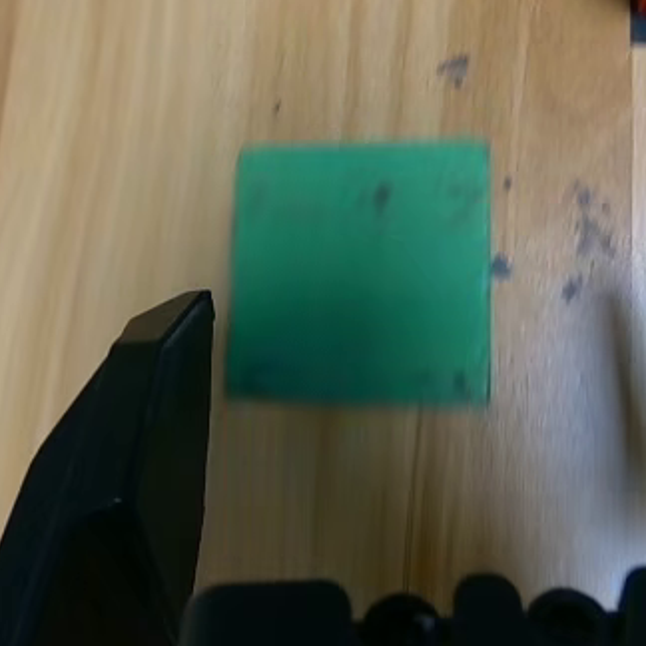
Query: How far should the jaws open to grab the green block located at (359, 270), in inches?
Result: That'd be about 2.0 inches.
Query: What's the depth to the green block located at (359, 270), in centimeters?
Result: I'd estimate 15.1 centimeters.
